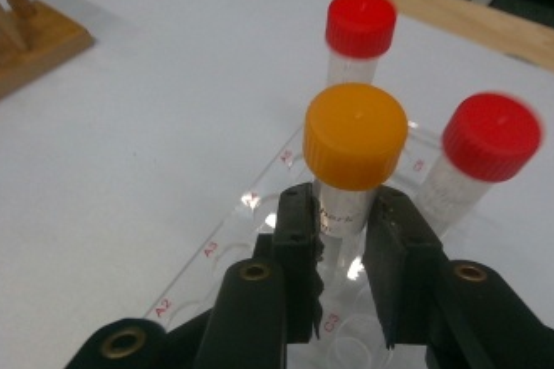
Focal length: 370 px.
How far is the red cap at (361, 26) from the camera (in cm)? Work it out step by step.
Actual size ≈ 2.0 cm
Endpoints: (326, 26), (393, 26)
Apparent size = 393 − 326 = 67 px
Depth = focal length × actual size ÷ apparent size = 370 × 2.0 ÷ 67 = 11.0 cm
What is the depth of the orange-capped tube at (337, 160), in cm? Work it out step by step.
Actual size ≈ 1.5 cm
Endpoints: (306, 160), (397, 160)
Apparent size = 397 − 306 = 91 px
Depth = focal length × actual size ÷ apparent size = 370 × 1.5 ÷ 91 = 6.1 cm
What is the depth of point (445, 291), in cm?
6.7
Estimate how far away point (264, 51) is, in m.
0.294
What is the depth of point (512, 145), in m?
0.082
